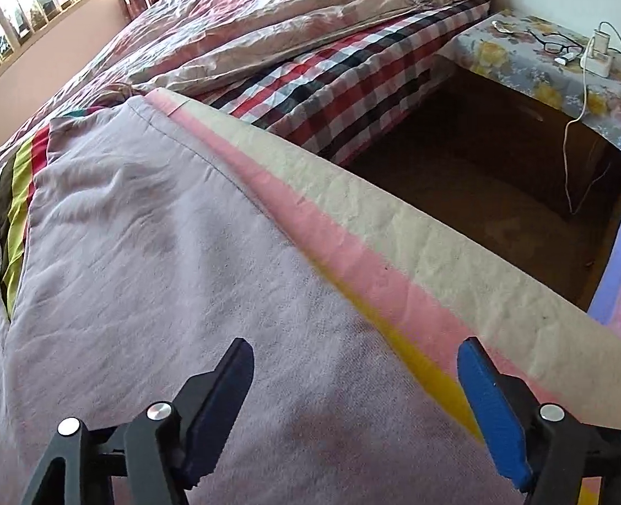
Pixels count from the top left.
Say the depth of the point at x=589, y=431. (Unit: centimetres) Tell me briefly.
The depth of the point at x=589, y=431 is 5.1 centimetres.

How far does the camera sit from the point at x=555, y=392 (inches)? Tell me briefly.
The camera is separated from the point at x=555, y=392 by 4.3 inches.

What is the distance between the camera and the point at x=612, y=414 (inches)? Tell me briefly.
Relative to the camera, the point at x=612, y=414 sits at a depth of 3.6 inches.

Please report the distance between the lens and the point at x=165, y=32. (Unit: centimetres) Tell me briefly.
The camera sees the point at x=165, y=32 at a depth of 112.1 centimetres.

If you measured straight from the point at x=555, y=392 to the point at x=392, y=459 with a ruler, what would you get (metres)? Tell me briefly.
The point at x=555, y=392 and the point at x=392, y=459 sit about 0.076 metres from each other.

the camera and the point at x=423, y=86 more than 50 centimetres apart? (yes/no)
yes

